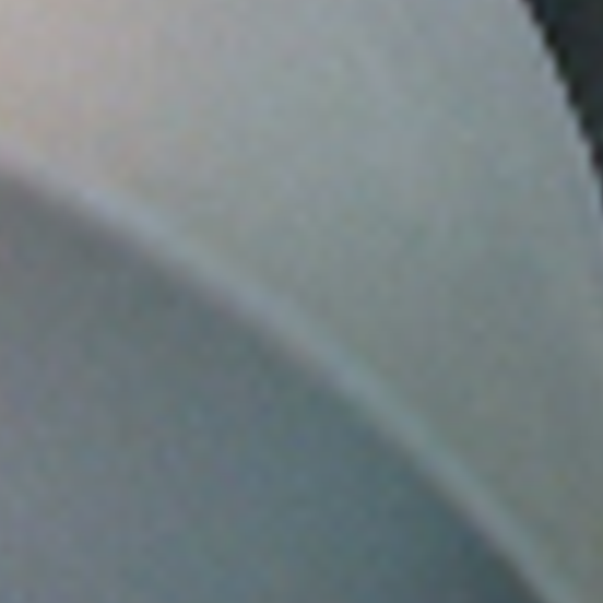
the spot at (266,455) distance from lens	122 mm.
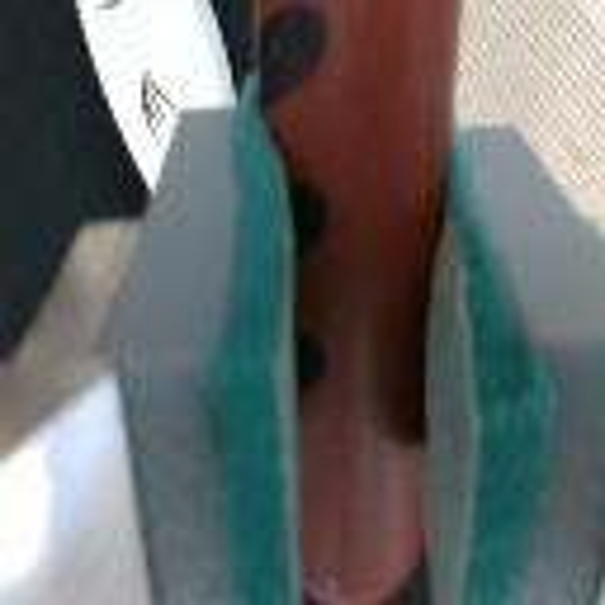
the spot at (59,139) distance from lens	164 mm.
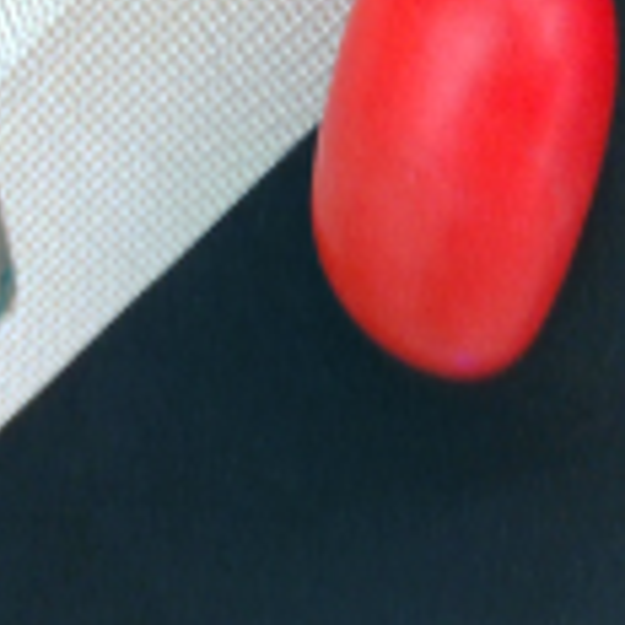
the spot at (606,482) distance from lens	170 mm.
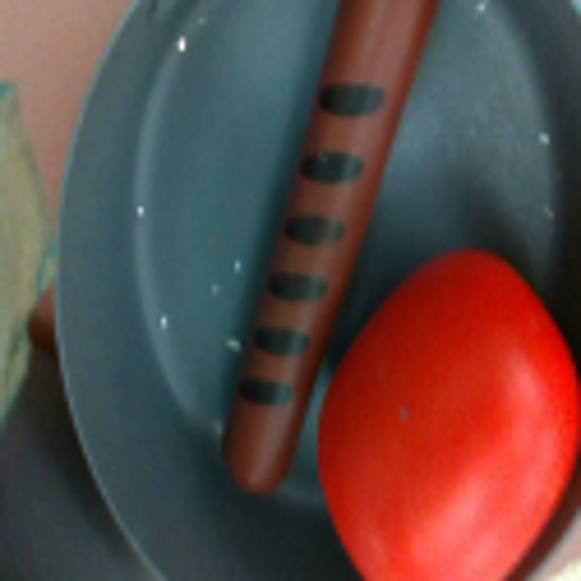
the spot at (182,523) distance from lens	152 mm.
